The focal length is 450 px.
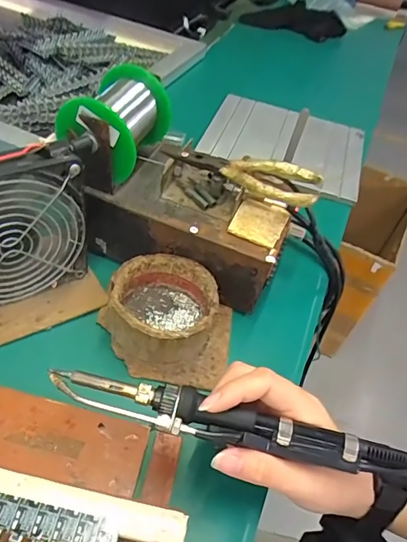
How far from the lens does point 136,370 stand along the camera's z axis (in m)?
0.338

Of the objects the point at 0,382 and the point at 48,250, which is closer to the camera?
the point at 0,382

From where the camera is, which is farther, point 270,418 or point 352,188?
point 352,188

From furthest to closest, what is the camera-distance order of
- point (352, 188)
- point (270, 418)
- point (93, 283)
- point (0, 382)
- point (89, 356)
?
point (352, 188) > point (93, 283) > point (89, 356) > point (0, 382) > point (270, 418)

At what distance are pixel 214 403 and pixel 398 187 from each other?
129.8cm

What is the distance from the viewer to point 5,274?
334mm

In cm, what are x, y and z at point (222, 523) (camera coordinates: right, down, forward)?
(1.2, 16.6, 29.0)

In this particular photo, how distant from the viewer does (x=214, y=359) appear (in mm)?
360

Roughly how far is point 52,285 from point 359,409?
4.101ft

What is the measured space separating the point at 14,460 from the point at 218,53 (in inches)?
30.14

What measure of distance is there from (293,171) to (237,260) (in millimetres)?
89

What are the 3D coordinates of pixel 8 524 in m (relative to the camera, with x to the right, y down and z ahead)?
(-0.099, 0.130, 0.218)

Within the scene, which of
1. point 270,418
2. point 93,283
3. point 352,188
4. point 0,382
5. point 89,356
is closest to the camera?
point 270,418

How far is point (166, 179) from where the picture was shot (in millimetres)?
379

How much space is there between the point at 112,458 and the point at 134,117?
0.913 feet

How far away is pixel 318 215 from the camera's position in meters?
0.543

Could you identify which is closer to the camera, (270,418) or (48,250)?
(270,418)

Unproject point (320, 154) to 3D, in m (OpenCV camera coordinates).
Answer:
(0.147, -0.147, 0.596)

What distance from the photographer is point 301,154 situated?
22.70 inches

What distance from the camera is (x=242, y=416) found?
0.863 feet

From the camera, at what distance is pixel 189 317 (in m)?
0.372

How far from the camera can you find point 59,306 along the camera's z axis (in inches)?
14.35

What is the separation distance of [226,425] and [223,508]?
0.076 metres
